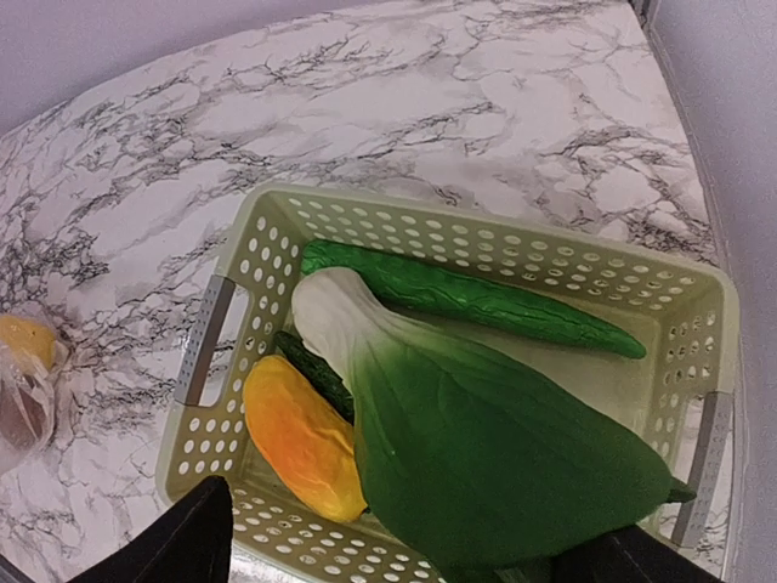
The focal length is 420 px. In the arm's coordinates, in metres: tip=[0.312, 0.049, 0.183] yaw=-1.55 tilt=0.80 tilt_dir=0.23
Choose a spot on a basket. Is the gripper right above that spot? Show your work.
Basket: pixel (673, 303)
Going straight down, the gripper lands at: (437, 451)
Error right in the image ≈ 0.156 m
Error up in the image ≈ 0.078 m
Image right, in the arm's axes = (cos(yaw), sin(yaw)) = (cos(-1.55), sin(-1.55)) = (0.021, -1.000)
Image up, in the arm's axes = (-sin(yaw), cos(yaw)) = (1.000, 0.021)
Move = error right × image right + error up × image up = 0.156 × (0.021, -1.000) + 0.078 × (1.000, 0.021) = (0.081, -0.154) m
Goal = tip + move = (0.312, 0.049) + (0.081, -0.154) = (0.393, -0.105) m
Distance to move = √(0.081² + (-0.154)²) = 0.174 m
Lined up (within 0.02 m)? 0.174 ≥ 0.02, so no
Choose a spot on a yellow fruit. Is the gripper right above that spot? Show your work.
Yellow fruit: pixel (30, 340)
Going straight down, the gripper lands at: (437, 451)
Error right in the image ≈ -0.386 m
Error up in the image ≈ 0.074 m
Image right, in the arm's axes = (cos(yaw), sin(yaw)) = (cos(-1.55), sin(-1.55)) = (0.021, -1.000)
Image up, in the arm's axes = (-sin(yaw), cos(yaw)) = (1.000, 0.021)
Move = error right × image right + error up × image up = -0.386 × (0.021, -1.000) + 0.074 × (1.000, 0.021) = (0.066, 0.388) m
Goal = tip + move = (0.312, 0.049) + (0.066, 0.388) = (0.378, 0.437) m
Distance to move = √(0.066² + 0.388²) = 0.394 m
Lined up (within 0.02 m)? 0.394 ≥ 0.02, so no
